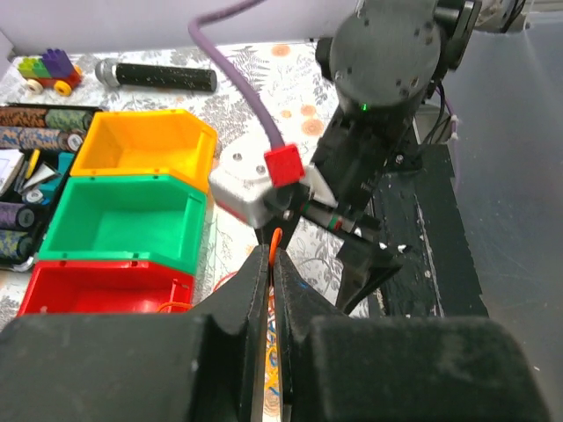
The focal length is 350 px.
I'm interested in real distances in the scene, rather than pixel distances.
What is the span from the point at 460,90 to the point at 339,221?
520mm

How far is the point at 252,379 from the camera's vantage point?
2.27 inches

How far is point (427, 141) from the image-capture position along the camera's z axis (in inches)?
21.56

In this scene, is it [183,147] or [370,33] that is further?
[183,147]

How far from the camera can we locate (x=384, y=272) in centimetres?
28.0

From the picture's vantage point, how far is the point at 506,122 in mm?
558

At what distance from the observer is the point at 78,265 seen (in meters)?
0.398

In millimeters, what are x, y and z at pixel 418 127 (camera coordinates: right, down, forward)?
(236, -143, 564)

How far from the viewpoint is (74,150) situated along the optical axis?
567 millimetres

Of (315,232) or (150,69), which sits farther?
(150,69)

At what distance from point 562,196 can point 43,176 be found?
774 mm

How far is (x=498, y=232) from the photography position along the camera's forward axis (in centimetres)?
46.6

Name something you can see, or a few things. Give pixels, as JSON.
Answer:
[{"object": "orange strand", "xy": [276, 242]}]

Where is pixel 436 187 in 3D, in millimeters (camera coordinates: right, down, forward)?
(240, -39, 507)

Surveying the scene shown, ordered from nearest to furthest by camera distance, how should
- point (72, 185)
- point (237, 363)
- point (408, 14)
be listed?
point (237, 363), point (408, 14), point (72, 185)

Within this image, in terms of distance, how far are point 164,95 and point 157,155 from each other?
147 mm

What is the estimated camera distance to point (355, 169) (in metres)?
0.247

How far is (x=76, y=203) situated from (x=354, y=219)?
0.397 metres
